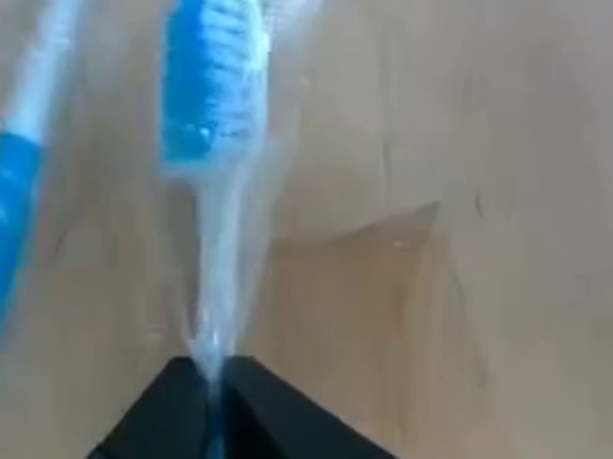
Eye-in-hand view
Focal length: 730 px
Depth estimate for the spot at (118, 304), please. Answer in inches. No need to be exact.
Approximately 4 in.
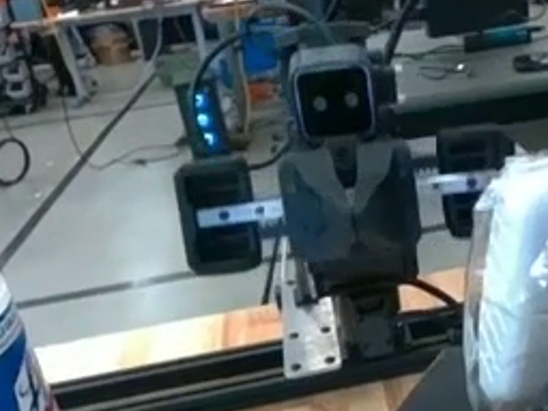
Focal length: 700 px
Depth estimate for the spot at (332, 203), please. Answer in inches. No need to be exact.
Approximately 14 in.
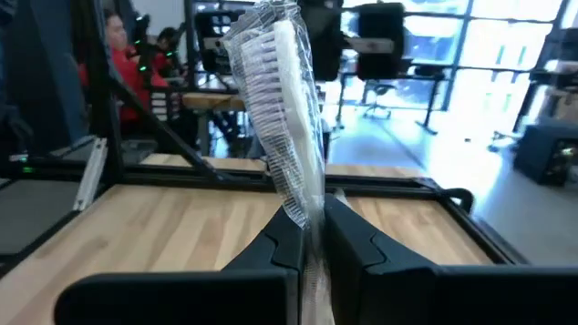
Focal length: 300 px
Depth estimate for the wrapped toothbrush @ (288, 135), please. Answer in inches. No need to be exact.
Approximately 3 in.
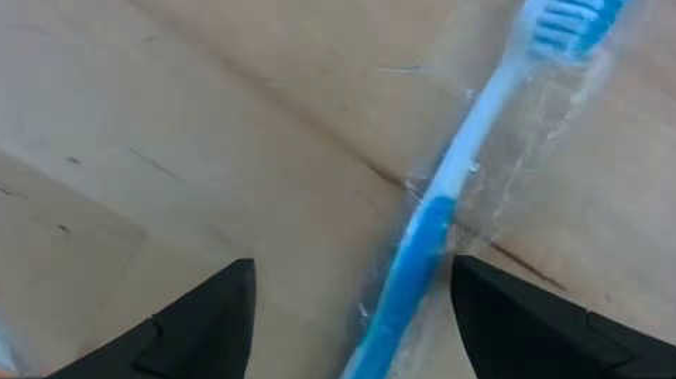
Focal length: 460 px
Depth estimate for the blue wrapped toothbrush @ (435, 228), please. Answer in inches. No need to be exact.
Approximately 4 in.
